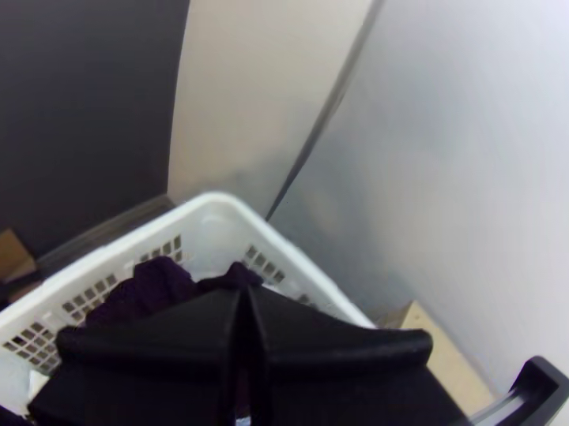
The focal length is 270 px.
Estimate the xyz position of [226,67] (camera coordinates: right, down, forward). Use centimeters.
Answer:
(-15.3, -42.0, 68.9)

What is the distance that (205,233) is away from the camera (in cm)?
46.4

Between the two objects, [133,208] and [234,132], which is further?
[133,208]

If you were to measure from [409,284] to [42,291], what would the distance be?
71.9 centimetres

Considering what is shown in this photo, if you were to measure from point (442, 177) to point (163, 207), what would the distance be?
1229mm

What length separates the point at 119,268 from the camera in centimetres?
34.4

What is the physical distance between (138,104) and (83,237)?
70.7cm

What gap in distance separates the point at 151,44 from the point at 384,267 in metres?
0.934

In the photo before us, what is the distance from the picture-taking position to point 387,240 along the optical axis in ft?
1.968

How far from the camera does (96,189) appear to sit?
92.4 centimetres

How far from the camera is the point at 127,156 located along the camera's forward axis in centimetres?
94.0

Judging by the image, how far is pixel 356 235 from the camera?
2.137 feet

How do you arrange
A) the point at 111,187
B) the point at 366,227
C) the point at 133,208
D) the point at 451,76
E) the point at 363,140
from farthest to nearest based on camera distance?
the point at 133,208, the point at 111,187, the point at 366,227, the point at 363,140, the point at 451,76

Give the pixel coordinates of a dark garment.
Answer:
[152, 285]

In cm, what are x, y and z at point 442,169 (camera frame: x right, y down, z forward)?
(31.0, -8.4, 46.0)

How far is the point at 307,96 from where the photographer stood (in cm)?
58.4

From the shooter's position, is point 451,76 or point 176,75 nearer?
point 451,76

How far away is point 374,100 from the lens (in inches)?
19.42
